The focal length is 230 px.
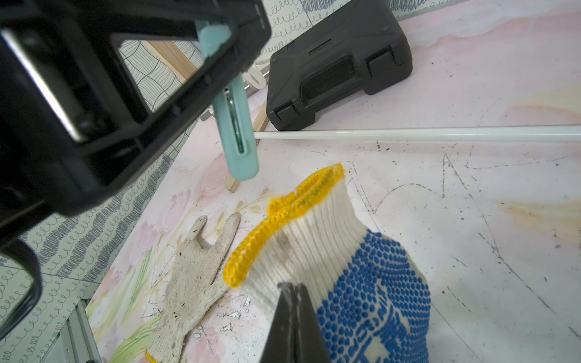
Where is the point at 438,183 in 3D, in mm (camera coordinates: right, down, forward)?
(161, 2, 249)

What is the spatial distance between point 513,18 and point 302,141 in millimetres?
319

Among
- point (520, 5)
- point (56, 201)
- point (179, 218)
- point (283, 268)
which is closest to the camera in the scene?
point (56, 201)

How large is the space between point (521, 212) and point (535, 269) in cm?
4.5

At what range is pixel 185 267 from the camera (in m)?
0.385

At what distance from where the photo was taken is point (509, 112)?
240 mm

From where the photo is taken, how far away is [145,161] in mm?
73

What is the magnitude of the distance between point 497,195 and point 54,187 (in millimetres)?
303

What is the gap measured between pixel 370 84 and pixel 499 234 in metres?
0.232

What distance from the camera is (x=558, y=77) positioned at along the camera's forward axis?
229 mm

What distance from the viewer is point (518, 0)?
291mm

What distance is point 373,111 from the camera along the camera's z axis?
342mm

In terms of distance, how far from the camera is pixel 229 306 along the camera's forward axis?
0.329 meters

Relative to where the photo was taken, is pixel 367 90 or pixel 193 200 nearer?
pixel 367 90

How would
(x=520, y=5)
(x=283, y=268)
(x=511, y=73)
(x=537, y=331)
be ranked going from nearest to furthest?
(x=283, y=268), (x=537, y=331), (x=511, y=73), (x=520, y=5)

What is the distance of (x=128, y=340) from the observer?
16.26 inches

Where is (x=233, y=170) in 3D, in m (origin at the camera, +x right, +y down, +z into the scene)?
(-0.025, -0.005, 0.099)

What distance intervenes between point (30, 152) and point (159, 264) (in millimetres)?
478

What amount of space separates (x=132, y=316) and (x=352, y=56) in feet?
1.881

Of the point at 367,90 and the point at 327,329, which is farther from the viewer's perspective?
the point at 367,90

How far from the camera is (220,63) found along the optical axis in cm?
8.2

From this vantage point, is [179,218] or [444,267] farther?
[179,218]

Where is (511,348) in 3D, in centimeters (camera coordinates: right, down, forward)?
(16.1, 11.3, 17.3)
